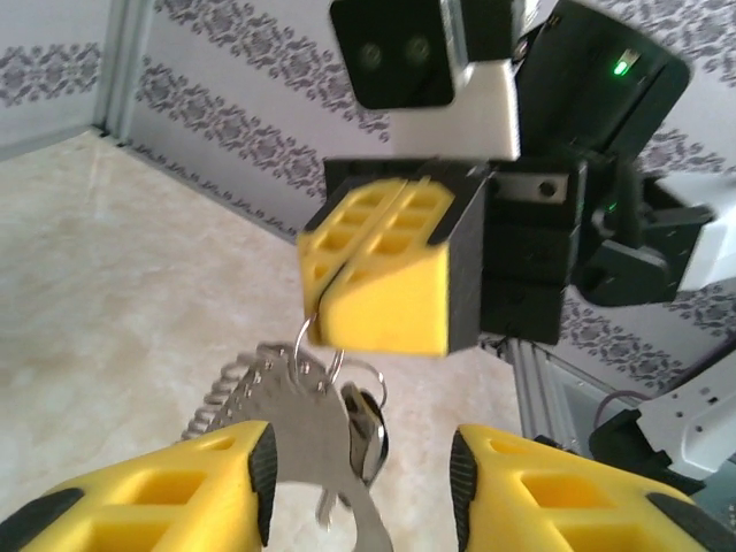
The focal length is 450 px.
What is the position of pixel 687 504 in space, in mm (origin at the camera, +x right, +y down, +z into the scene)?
(45, 31, 62)

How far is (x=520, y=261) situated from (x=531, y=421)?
0.51 metres

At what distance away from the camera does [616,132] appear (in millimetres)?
213

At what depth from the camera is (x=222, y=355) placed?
0.45 metres

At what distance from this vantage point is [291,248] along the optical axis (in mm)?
646

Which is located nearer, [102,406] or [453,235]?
[453,235]

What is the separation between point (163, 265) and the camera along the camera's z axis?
504 mm

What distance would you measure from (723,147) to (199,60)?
2.334 feet

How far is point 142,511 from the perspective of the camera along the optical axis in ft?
0.20

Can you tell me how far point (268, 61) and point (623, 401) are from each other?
2.577ft

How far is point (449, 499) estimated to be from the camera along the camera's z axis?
1.458 ft

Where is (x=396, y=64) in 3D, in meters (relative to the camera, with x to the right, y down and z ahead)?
(0.012, -0.074, 0.156)

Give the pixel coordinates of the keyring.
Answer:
(282, 403)

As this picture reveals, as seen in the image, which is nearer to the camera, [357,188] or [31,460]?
[357,188]

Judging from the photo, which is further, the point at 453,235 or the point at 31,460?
the point at 31,460

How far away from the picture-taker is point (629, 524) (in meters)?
0.06

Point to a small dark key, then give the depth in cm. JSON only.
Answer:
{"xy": [370, 431], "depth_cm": 12.0}

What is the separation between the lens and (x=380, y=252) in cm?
13.3

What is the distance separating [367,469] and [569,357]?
2.435 feet
